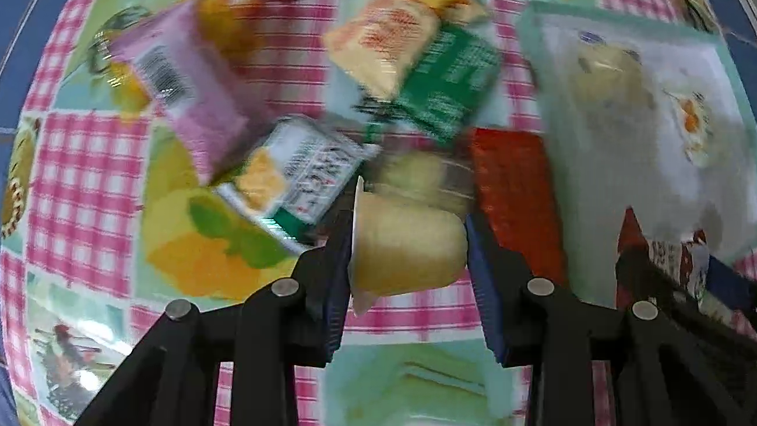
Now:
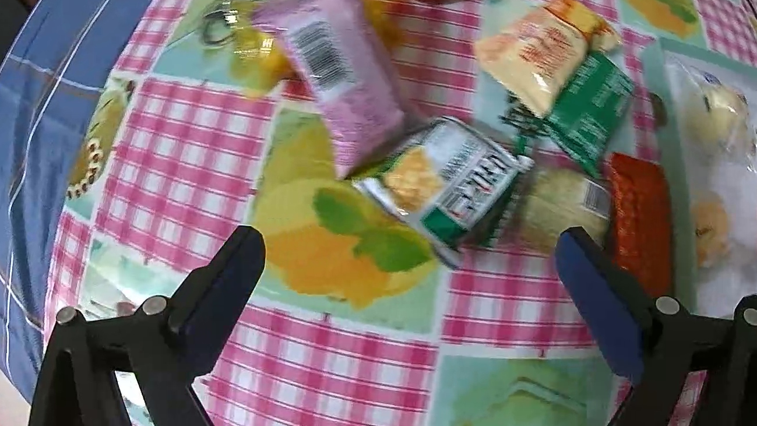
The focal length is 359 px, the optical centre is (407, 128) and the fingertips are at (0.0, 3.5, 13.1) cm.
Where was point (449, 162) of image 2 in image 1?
[290, 159]
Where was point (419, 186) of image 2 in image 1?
[265, 186]
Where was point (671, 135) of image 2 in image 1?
[546, 101]
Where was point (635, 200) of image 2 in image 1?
[504, 174]
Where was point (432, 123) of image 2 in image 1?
[275, 124]
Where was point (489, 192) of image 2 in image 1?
[332, 184]
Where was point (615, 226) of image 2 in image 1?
[481, 203]
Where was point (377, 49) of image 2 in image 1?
[215, 62]
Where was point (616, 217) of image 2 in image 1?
[481, 193]
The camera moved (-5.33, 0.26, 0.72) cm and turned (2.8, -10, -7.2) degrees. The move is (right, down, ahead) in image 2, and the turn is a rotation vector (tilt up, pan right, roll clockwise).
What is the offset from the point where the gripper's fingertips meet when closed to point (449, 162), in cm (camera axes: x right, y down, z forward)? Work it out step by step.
In image 1: (290, 159)
Lens distortion: small
With the camera's turn undone = (290, 159) rotated by (-2.8, 10, 7.2) degrees = (352, 165)
Disparity in x = 352 - 449 = -97 px
Pixels from centre = 352 - 407 = -55 px
Depth = (focal length × move right - pixels from centre × move ahead) / disparity = (359 × (-5.33) - (-55) × 0.72) / (-97) = (-1913.47 - (-39.6)) / (-97) = -1873.87 / (-97) = 19.3 cm
Right of the camera = (x - centre x) × depth / focal length = (449 - 407) × 19.3 / 359 = 2.3 cm
Down from the camera = (y - centre y) × depth / focal length = (162 - 128) × 19.3 / 359 = 1.8 cm
From the fingertips = (right, down, depth) - fingertips = (2.3, 1.8, 19.3) - (0.0, 3.5, 13.1) = (2.3, -1.7, 6.2) cm
Would the fingertips close on that exact spot? no
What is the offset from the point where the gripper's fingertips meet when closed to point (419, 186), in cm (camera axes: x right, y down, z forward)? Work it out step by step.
In image 1: (265, 186)
Lens distortion: too large to triangulate
Depth ≈ 17.8 cm
Right of the camera = (x - centre x) × depth / focal length = (419 - 407) × 17.8 / 359 = 0.6 cm
Down from the camera = (y - centre y) × depth / focal length = (186 - 128) × 17.8 / 359 = 2.9 cm
From the fingertips = (right, down, depth) - fingertips = (0.6, 2.9, 17.8) - (0.0, 3.5, 13.1) = (0.6, -0.6, 4.7) cm
Would the fingertips close on that exact spot? no
